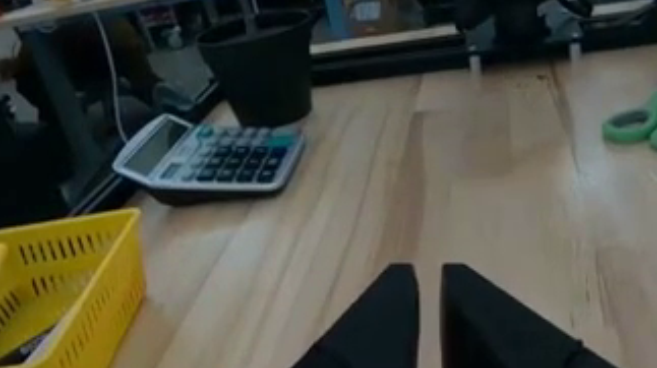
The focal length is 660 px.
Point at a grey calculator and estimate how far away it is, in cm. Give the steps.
Pixel: (200, 163)
Edges: (118, 153), (291, 174)
Apparent size = √((291 - 118)² + (174 - 153)²) = 174 px
True size ≈ 15.4 cm
Depth = focal length × true size / apparent size = 660 × 15.4 / 174 = 58.4 cm
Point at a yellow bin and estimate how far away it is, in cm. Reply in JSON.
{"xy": [64, 269], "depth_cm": 44.9}
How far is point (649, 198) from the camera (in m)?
0.443
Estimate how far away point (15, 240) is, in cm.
44.1
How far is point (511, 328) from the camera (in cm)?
8.0
